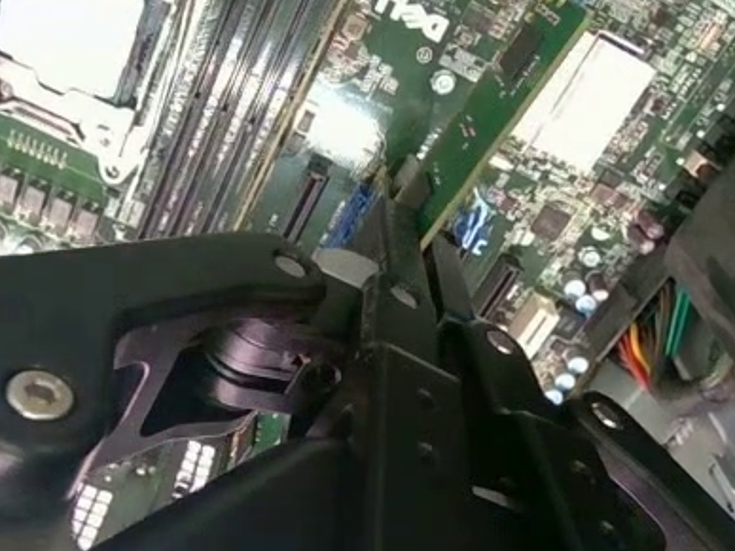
camera to the point at (x=254, y=337) distance pls
[A] 11.7cm
[B] 7.5cm
-> A
Is the point at (x=86, y=408) or is the point at (x=627, y=432) the farther one from the camera?
[A] the point at (x=86, y=408)
[B] the point at (x=627, y=432)
-> B
Range to the point at (x=436, y=84)?
[A] 51.6cm
[B] 12.9cm
[C] 25.8cm
-> C
Need depth of the point at (x=205, y=201) from the camera.
[A] 49.7cm
[B] 28.0cm
[C] 15.8cm
[D] 8.9cm
-> B
How much more depth does the point at (x=233, y=216) have than the point at (x=624, y=453)?
[A] 16.9cm
[B] 11.4cm
[C] 25.0cm
[D] 7.7cm
-> A
